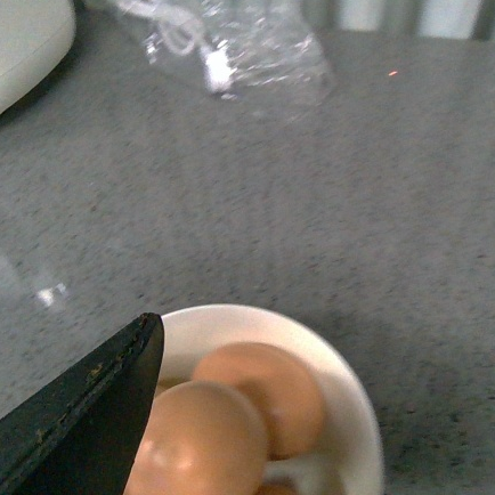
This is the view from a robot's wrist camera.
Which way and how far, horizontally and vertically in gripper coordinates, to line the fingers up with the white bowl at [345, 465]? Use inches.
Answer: 0.3 right, 3.4 down
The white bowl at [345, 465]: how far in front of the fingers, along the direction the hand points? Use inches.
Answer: 0.9
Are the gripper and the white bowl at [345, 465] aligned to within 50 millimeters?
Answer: no
